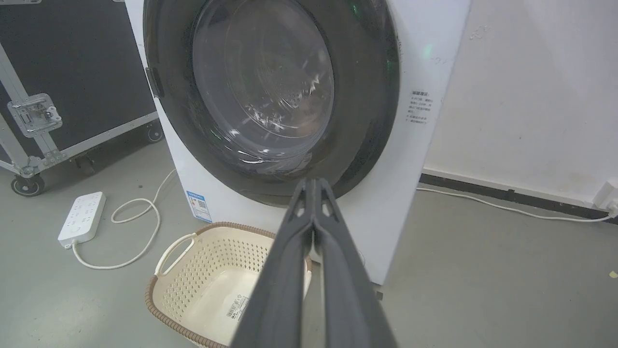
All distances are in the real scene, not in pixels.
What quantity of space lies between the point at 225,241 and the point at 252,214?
9.6 cm

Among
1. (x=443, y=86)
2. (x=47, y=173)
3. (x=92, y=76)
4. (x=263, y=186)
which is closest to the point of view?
(x=443, y=86)

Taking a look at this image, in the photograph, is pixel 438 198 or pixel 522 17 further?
pixel 438 198

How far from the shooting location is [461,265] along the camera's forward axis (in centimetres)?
66.2

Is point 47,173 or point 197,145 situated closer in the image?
point 197,145

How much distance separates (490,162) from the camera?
0.83 meters

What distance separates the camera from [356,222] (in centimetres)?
50.3

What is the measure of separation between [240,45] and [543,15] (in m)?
0.80

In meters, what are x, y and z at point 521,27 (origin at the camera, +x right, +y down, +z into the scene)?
(0.598, -0.405, 0.620)

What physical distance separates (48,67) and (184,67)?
74.5cm

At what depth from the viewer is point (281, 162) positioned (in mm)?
480

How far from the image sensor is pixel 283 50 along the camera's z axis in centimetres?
40.8

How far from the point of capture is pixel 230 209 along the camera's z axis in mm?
664

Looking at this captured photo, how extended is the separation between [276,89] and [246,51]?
87mm

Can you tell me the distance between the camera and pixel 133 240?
73.4cm

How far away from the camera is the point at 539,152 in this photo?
0.76 meters

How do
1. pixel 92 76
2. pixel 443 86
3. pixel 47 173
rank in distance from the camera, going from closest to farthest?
pixel 443 86
pixel 92 76
pixel 47 173

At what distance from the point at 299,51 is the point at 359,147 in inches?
7.53

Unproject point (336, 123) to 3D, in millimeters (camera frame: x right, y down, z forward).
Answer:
(46, -77, 372)

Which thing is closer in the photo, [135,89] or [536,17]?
[536,17]

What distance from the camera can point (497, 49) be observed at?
0.67 meters

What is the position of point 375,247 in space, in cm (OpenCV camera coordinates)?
(15.2, 16.7, 52.2)

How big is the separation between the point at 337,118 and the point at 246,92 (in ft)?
0.75
